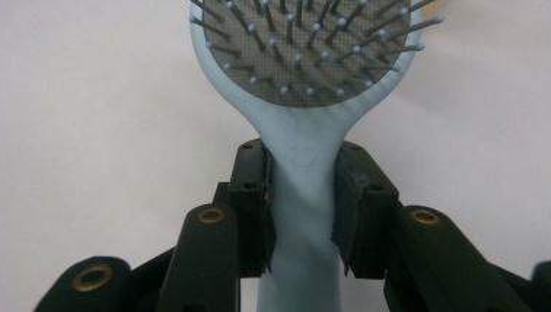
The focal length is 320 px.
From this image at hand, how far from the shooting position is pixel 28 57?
0.225m

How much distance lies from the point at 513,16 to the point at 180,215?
27.2 cm

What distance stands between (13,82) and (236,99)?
22.2cm

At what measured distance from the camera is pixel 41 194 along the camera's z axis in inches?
7.20

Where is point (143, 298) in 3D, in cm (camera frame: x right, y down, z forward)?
(-2.5, 2.7, 6.0)

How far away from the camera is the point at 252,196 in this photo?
0.070 meters

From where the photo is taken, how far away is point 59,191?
7.22 inches

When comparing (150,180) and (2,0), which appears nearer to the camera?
(150,180)

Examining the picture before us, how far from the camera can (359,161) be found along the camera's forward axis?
0.082 meters

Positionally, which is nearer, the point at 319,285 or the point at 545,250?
the point at 319,285

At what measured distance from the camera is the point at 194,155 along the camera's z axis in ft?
0.630

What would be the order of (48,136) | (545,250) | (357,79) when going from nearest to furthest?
(357,79) → (545,250) → (48,136)

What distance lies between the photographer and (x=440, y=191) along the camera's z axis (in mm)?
181

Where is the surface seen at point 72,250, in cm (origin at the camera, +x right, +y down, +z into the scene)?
(-11.2, 5.2, 17.0)

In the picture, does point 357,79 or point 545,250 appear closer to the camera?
point 357,79

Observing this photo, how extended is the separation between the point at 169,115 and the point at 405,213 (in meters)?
0.170

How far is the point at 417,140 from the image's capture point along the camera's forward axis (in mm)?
194

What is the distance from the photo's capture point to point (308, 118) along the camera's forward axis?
8.2cm

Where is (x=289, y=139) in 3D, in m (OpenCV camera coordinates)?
(0.004, -0.004, 0.083)

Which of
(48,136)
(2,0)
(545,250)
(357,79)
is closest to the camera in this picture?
(357,79)

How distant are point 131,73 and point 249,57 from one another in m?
0.167

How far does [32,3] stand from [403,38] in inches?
11.77

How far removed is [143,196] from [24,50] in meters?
0.158
